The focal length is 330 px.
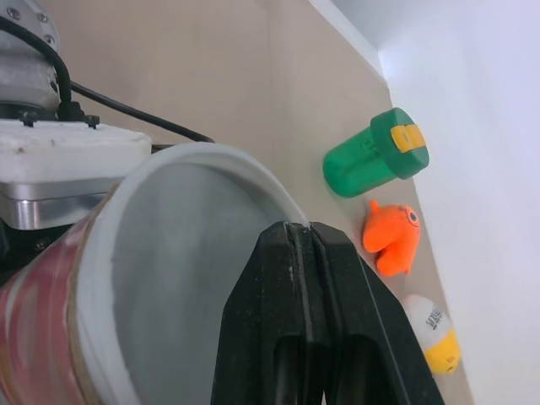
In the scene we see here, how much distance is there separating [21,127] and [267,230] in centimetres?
9.8

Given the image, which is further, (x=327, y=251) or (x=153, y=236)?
(x=153, y=236)

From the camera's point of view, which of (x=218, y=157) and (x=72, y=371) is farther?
(x=218, y=157)

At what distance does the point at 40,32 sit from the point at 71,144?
0.096 metres

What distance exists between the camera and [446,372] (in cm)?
39.7

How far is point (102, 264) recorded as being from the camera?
61 millimetres

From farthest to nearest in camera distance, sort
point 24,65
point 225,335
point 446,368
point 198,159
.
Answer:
point 446,368
point 24,65
point 198,159
point 225,335

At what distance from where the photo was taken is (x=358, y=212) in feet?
1.470

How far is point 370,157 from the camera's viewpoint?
38.1cm

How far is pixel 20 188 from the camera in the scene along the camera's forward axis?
106 mm

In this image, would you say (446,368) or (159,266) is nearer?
(159,266)

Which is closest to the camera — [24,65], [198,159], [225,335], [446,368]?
[225,335]

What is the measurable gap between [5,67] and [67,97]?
3.4cm

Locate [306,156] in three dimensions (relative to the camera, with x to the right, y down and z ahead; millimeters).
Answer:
(41, -59, 411)

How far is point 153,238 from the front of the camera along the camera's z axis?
0.096 m

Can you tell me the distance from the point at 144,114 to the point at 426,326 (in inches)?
14.84

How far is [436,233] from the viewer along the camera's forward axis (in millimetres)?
585

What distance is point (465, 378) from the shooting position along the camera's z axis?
1.580 feet

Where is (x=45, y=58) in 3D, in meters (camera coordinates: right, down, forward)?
(-0.113, -0.072, 0.162)

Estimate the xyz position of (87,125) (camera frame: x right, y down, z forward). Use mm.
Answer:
(-76, -32, 134)

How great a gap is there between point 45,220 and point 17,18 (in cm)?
10.8

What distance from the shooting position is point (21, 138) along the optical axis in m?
0.103
